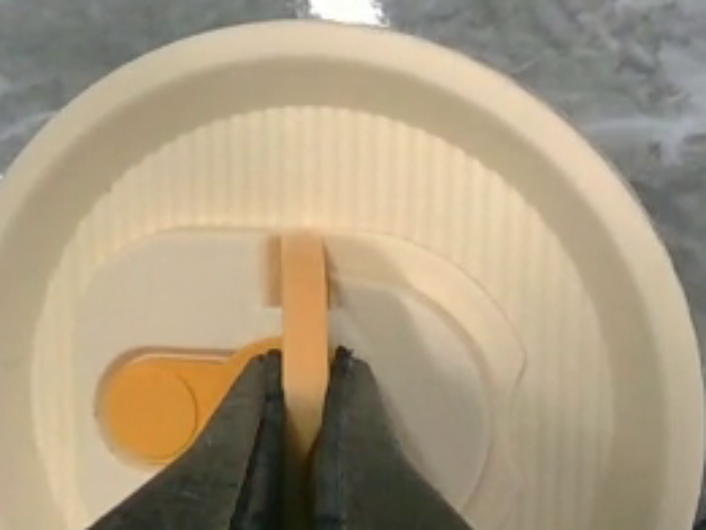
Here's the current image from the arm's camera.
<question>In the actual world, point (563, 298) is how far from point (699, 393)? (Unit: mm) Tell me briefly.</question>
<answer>The distance separating point (563, 298) and point (699, 393) is roughly 22 mm.</answer>
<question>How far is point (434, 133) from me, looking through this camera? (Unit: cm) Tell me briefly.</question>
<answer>The distance from the camera to point (434, 133) is 15.4 cm.</answer>
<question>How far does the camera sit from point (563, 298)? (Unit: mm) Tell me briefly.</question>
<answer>From the lens, point (563, 298) is about 153 mm away.</answer>
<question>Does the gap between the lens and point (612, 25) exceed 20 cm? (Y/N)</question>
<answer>Y</answer>
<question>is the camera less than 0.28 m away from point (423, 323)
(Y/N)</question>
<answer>Y</answer>
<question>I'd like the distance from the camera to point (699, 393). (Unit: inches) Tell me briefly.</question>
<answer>Point (699, 393) lies at roughly 5.7 in from the camera.</answer>
